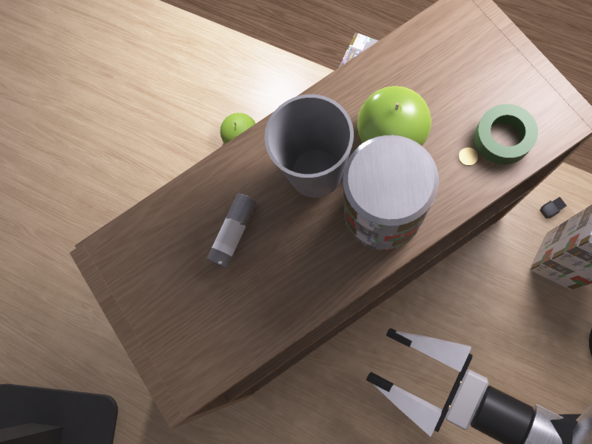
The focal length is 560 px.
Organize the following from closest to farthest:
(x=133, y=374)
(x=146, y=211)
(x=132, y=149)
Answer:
(x=146, y=211) → (x=133, y=374) → (x=132, y=149)

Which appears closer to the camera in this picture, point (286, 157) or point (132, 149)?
point (286, 157)

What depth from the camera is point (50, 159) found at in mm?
1007

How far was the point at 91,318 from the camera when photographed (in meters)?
0.930

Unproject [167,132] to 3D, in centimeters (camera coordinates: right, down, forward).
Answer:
(-23.0, -16.0, 99.7)

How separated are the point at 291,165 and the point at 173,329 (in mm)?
194

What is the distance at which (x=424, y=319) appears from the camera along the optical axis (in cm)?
87.8

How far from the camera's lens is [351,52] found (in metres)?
0.793

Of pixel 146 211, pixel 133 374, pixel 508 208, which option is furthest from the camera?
pixel 133 374

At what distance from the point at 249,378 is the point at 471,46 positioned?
1.505ft

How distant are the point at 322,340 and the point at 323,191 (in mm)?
412

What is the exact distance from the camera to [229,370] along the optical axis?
515 millimetres

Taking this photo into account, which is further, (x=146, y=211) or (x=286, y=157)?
(x=146, y=211)

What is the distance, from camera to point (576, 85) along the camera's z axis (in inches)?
62.36

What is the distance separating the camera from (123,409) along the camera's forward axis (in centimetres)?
88.9

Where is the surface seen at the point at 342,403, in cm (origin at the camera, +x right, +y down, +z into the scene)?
(7.2, 28.1, 86.0)

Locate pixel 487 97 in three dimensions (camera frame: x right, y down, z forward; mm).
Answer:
(190, -124, 553)

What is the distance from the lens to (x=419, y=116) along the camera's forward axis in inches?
19.48

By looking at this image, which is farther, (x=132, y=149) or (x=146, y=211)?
(x=132, y=149)

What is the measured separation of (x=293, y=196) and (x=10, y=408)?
66.1 cm

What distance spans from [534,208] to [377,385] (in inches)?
15.93

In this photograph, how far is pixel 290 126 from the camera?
1.635 ft

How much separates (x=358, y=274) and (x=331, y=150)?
0.403 feet
